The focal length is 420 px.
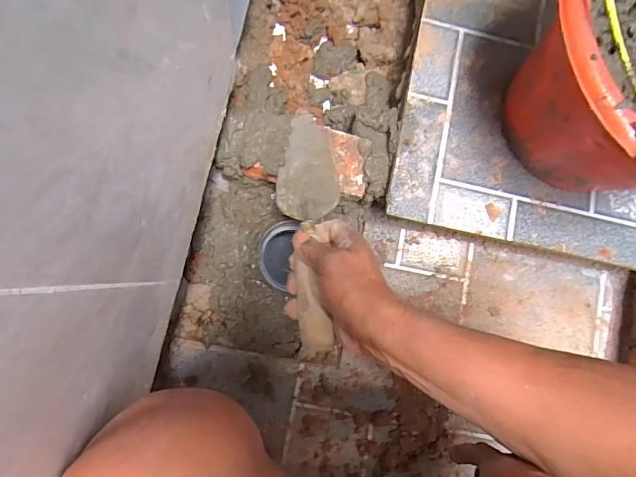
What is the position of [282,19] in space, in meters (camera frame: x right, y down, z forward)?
(-0.051, -0.318, 0.610)

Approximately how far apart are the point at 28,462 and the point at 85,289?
0.082 m

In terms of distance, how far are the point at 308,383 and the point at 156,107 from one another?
1.328 ft

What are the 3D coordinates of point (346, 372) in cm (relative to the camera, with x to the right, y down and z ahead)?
(3.8, 17.8, 55.8)

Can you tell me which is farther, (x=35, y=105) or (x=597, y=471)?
(x=597, y=471)

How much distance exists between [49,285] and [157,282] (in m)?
0.186

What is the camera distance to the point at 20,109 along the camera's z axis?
0.424 ft

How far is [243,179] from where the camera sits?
55.1cm

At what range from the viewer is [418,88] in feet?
1.729

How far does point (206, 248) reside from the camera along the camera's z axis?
56.4 cm

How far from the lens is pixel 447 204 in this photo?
0.514m

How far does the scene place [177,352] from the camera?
534 mm

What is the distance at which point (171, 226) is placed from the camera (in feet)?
1.187

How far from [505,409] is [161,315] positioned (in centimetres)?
30.6

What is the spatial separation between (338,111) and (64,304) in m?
0.476

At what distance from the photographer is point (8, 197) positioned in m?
0.133

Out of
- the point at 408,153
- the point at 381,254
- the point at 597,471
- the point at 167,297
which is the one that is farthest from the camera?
the point at 381,254

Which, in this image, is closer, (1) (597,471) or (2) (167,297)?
(1) (597,471)

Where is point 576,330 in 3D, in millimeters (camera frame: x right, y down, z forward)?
(358, 128, 591)

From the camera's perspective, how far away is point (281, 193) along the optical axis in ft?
1.663

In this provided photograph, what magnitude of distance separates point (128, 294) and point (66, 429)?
8.7 cm

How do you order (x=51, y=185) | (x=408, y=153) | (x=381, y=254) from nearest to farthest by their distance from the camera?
(x=51, y=185)
(x=408, y=153)
(x=381, y=254)

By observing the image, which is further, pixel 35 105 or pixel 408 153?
pixel 408 153
